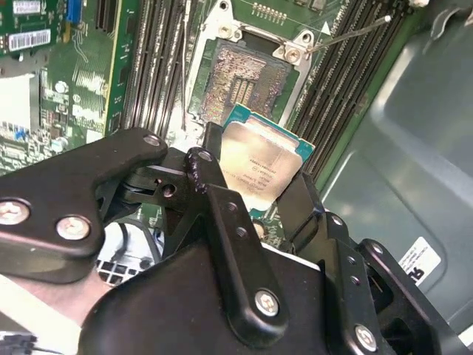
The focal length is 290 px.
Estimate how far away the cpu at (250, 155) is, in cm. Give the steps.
Physical size ~ 4.1 cm
Edge pixels: (222, 133), (288, 184)
Apparent size = sqrt((288 - 222)**2 + (184 - 133)**2) = 83 px
Depth = focal length * physical size / apparent size = 290 * 4.1 / 83 = 14.3 cm
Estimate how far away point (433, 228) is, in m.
0.14
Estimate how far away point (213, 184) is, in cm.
9.5
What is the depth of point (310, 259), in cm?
10.6
